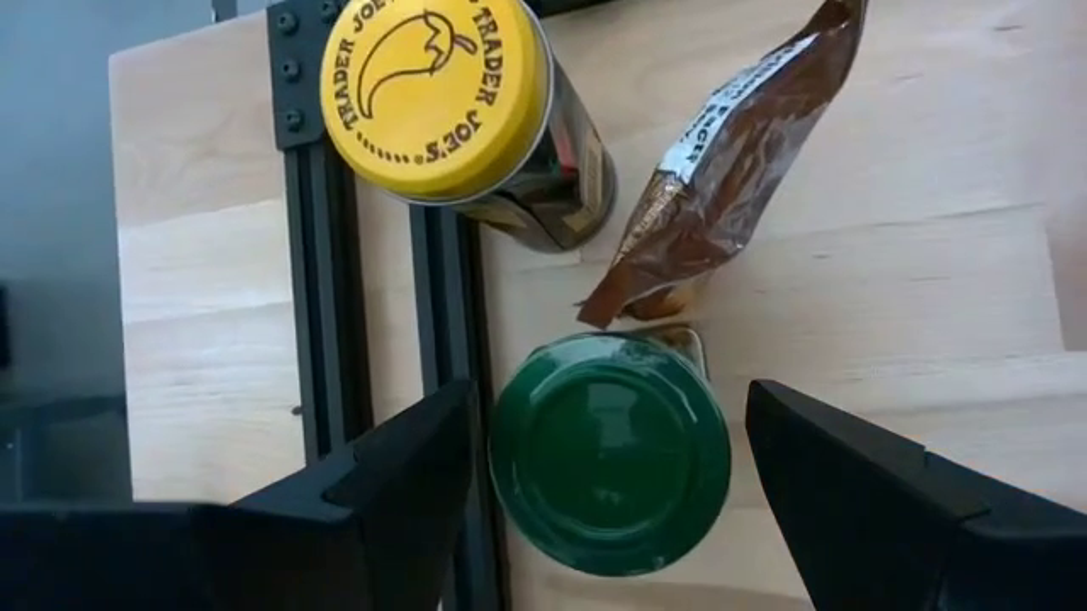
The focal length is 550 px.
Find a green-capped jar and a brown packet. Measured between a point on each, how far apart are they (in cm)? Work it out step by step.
Green-capped jar: pixel (612, 450), depth ≈ 9.8 cm
Brown packet: pixel (732, 162), depth ≈ 9.9 cm
Difference across the image ≈ 5.6 cm
Depth difference = 9.9 - 9.8 = 0.1 cm
Total distance = √(difference across the image² + depth difference²) = √(5.6² + 0.1²) = 5.6 cm
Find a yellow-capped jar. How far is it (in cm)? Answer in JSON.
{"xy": [439, 94], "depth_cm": 10.8}
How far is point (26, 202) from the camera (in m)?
1.520
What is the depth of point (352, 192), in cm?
23.5
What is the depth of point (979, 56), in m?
0.174
